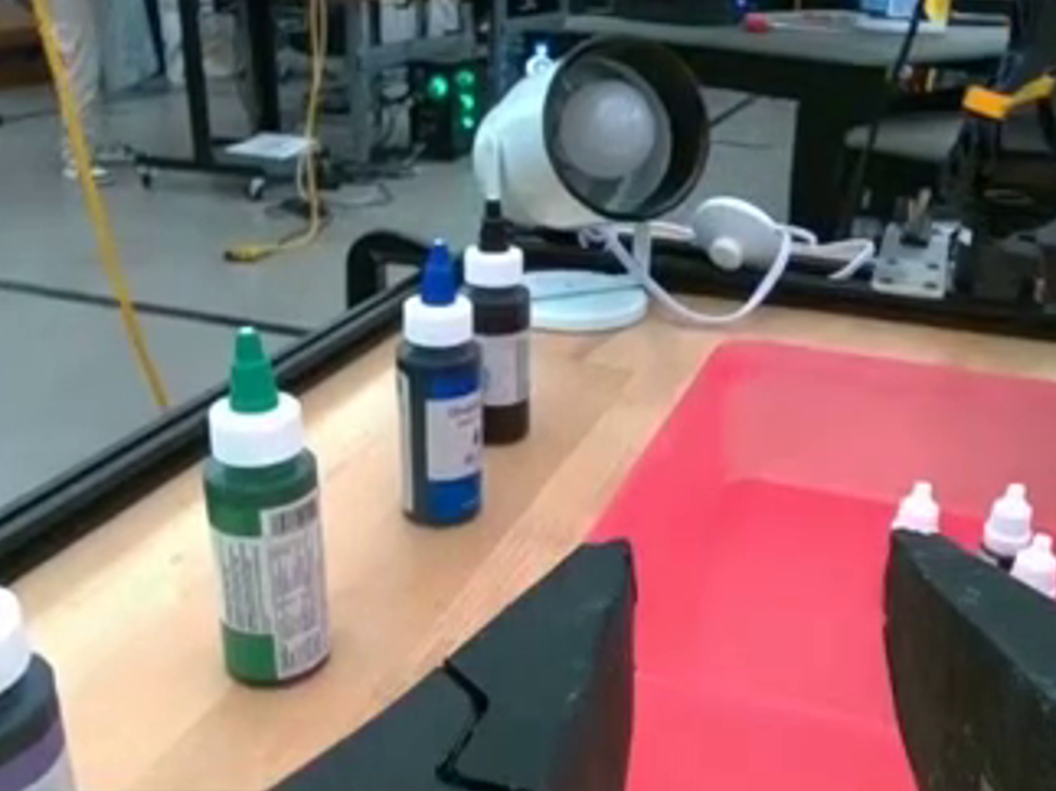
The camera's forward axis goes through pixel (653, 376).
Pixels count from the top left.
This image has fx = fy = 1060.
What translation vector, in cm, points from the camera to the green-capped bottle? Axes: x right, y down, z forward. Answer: (-11.8, 2.6, 31.9)
